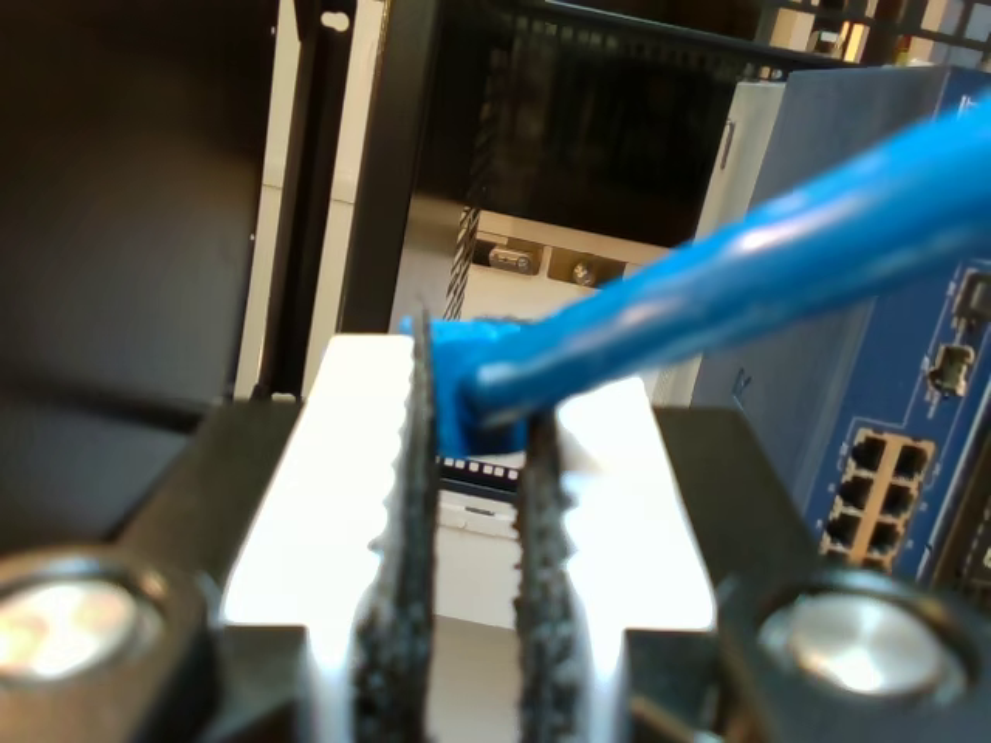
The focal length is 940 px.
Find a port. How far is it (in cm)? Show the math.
Location: (948, 375)
Edges: (943, 393), (957, 346)
Size in the image = √((957 - 943)² + (393 - 346)²) = 49 px
Real size ≈ 1.6 cm
Depth = focal length × real size / size in the image = 940 × 1.6 / 49 = 30.7 cm
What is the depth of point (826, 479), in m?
0.317
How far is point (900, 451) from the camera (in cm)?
31.3
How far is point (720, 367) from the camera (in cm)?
47.3
